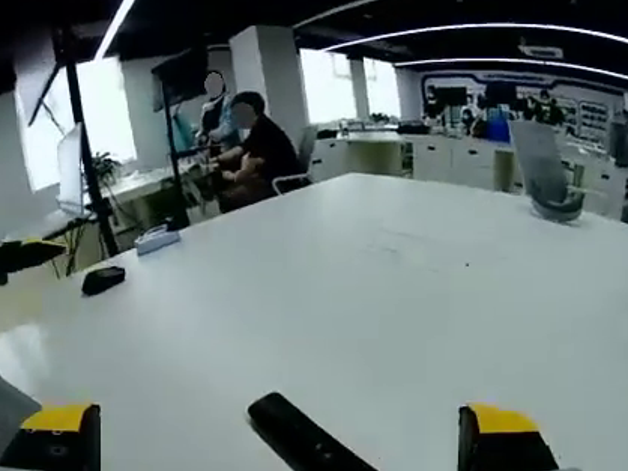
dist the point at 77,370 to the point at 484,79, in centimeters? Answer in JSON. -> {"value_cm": 617.2}
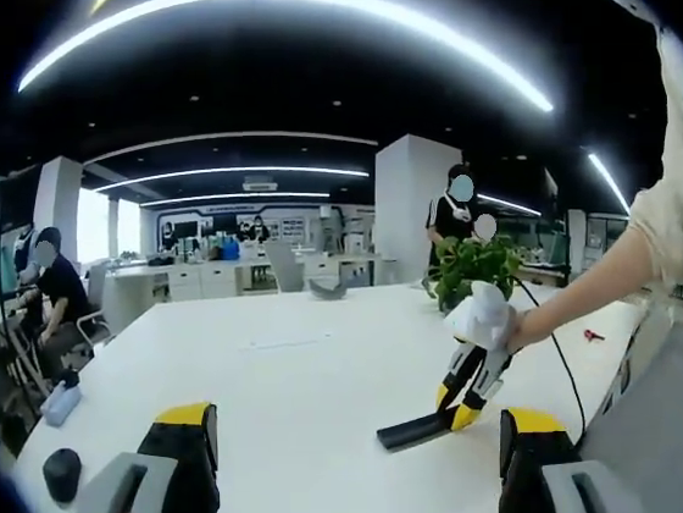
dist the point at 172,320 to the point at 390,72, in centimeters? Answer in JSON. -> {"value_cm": 255.2}
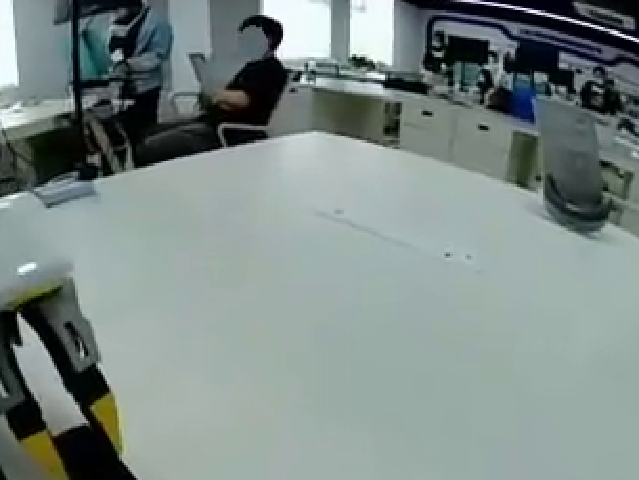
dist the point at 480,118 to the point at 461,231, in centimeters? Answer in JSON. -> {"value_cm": 200.0}
